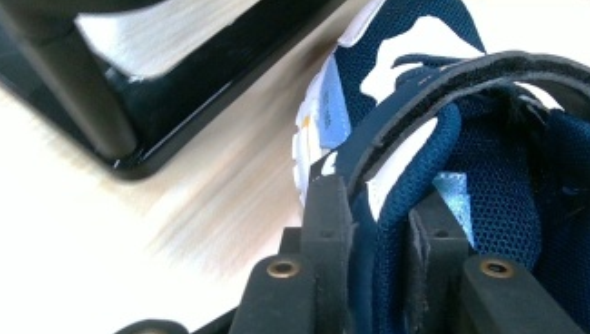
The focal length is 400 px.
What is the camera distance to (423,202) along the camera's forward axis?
0.277 feet

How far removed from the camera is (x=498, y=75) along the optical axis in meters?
0.09

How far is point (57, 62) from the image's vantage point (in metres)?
0.12

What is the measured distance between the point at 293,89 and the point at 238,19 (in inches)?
1.91

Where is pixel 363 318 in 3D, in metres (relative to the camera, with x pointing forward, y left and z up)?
(0.079, -0.014, -0.031)

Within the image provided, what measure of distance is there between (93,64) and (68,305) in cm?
9.1

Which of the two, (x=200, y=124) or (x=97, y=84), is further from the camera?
(x=200, y=124)

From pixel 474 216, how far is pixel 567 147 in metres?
0.03

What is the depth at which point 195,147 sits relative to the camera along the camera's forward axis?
0.620ft

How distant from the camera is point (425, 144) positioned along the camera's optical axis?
0.09 m

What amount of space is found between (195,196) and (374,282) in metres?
0.12

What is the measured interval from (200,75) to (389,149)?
131 millimetres

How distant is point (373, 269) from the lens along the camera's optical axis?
0.259ft

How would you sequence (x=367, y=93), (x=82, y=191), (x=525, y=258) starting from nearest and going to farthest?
(x=525, y=258) → (x=367, y=93) → (x=82, y=191)

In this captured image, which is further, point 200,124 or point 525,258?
point 200,124

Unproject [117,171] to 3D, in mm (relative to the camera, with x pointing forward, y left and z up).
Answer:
(172, 74, -2)

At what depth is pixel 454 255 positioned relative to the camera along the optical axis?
0.07 metres

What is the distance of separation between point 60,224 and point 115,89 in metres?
0.06

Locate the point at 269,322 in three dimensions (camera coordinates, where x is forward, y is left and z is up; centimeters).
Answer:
(5.7, 0.4, -2.3)

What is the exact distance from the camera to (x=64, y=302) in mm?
155

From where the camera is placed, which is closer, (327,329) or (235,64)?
(327,329)

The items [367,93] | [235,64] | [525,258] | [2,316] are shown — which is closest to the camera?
[525,258]

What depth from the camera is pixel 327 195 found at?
8.7 cm
